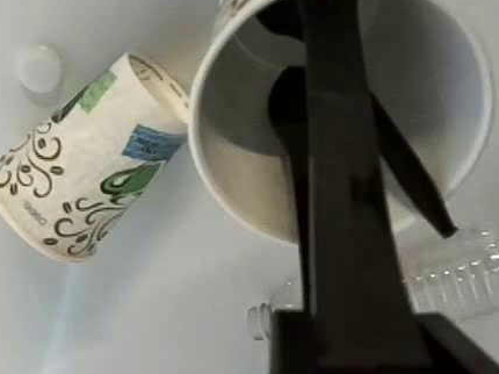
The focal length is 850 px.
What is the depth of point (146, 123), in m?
0.484
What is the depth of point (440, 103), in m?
0.260
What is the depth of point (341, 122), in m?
0.216
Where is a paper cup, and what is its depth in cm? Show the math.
Location: (64, 184)
Opposite edges: (58, 111), (133, 202)
Span in pixels = √((133 − 58)² + (202 − 111)²) = 118 px
True span ≈ 6.9 cm
Distance = focal length × true span / span in pixels = 850 × 6.9 / 118 = 49.7 cm
